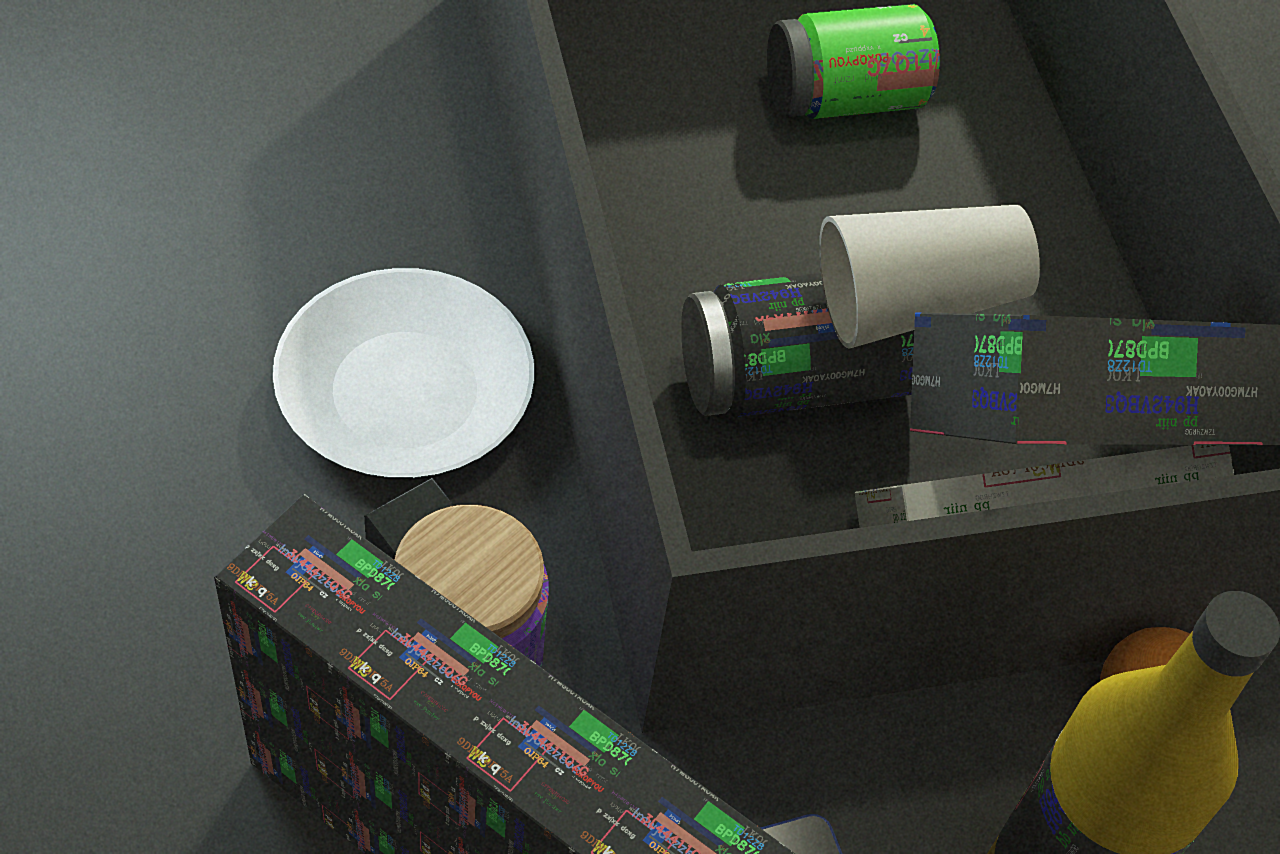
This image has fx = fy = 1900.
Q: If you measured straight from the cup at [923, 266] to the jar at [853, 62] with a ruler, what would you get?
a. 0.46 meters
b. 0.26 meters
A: b
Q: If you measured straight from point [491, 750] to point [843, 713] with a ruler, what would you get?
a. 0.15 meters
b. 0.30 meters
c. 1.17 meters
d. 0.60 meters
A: b
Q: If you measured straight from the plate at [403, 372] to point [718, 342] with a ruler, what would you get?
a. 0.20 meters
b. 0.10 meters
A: a
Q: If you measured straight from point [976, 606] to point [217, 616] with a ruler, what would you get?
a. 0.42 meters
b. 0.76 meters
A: a
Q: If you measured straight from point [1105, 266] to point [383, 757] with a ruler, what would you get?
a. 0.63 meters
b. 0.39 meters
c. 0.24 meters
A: a
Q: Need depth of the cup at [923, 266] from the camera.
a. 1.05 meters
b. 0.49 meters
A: a
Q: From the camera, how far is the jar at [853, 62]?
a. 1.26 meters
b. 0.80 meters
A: a
